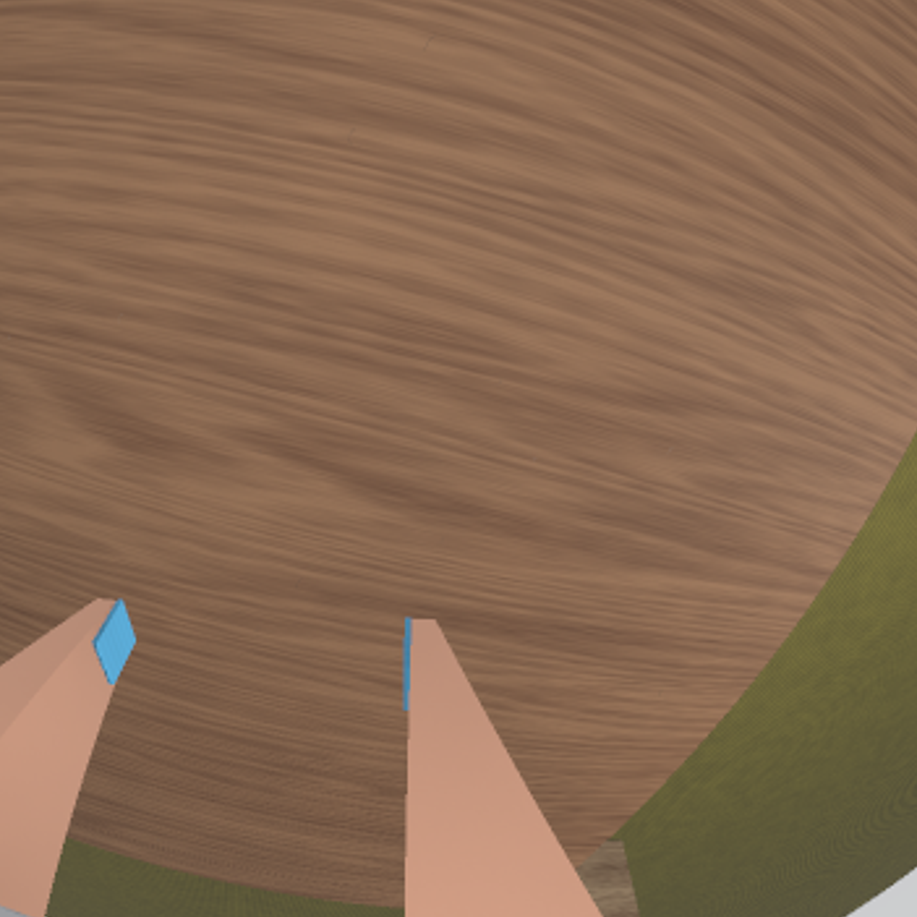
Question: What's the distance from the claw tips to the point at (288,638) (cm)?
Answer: 14.0 cm

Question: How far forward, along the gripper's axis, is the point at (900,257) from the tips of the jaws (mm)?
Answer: 93 mm

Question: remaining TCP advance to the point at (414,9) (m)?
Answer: 0.088 m

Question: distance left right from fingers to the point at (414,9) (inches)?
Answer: Right: 1.4 in

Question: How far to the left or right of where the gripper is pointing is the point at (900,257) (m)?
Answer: Right: 0.220 m

